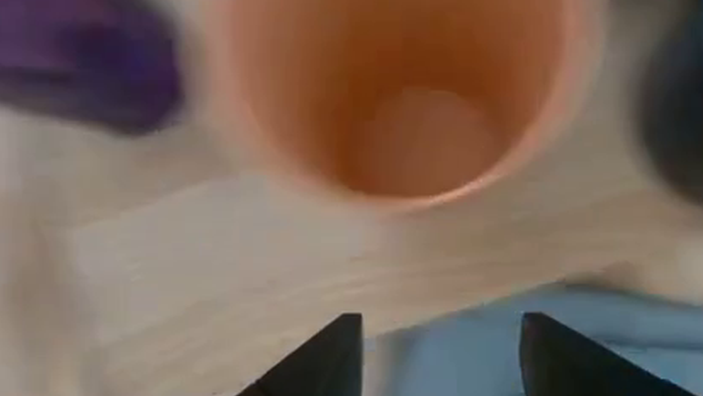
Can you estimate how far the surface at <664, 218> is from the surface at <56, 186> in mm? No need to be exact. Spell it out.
two hundred seventy millimetres
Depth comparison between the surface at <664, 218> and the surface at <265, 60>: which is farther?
the surface at <664, 218>
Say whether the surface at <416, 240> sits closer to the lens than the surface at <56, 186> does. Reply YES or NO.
YES
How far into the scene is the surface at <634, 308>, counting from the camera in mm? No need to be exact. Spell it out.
two hundred forty-six millimetres
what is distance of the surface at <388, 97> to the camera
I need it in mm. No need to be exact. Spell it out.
two hundred forty millimetres
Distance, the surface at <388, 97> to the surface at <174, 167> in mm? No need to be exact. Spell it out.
one hundred two millimetres
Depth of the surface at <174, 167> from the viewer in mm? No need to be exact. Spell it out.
two hundred fifty-nine millimetres
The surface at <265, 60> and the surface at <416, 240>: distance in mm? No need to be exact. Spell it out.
one hundred twenty millimetres
